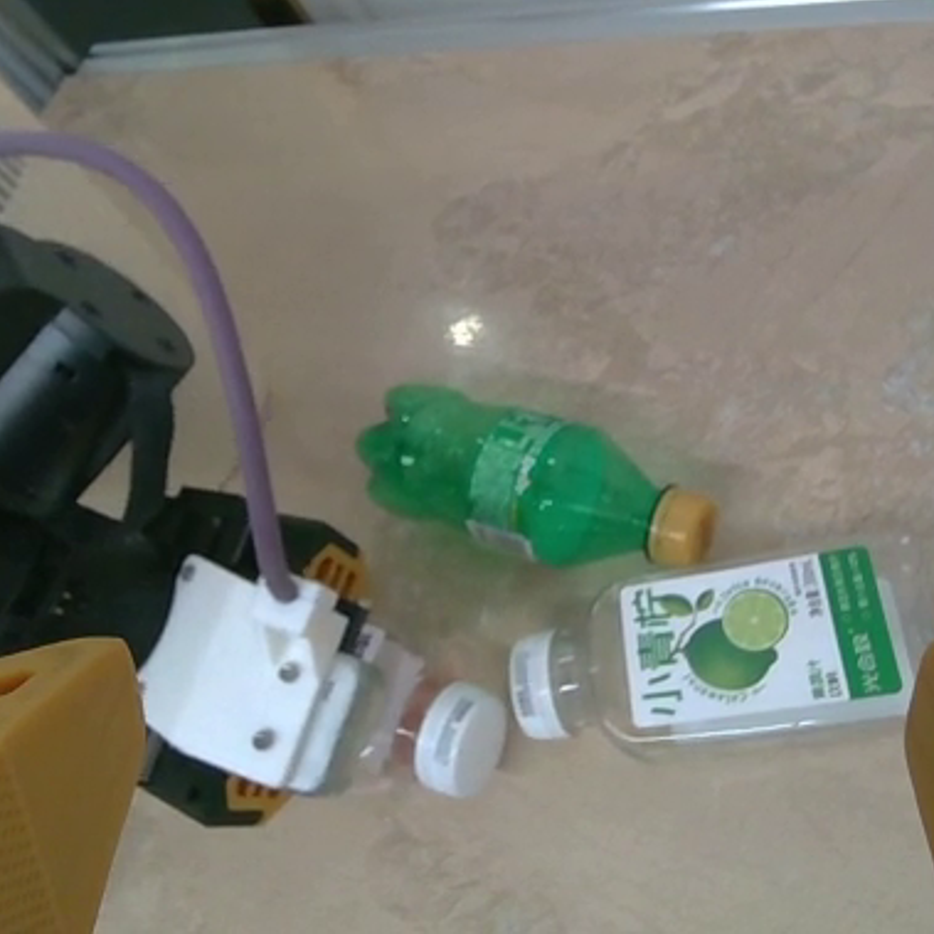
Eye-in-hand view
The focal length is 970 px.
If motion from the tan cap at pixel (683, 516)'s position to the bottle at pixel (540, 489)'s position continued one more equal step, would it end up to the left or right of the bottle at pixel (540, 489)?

left

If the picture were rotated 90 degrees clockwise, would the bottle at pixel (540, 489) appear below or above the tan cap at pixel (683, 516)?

above

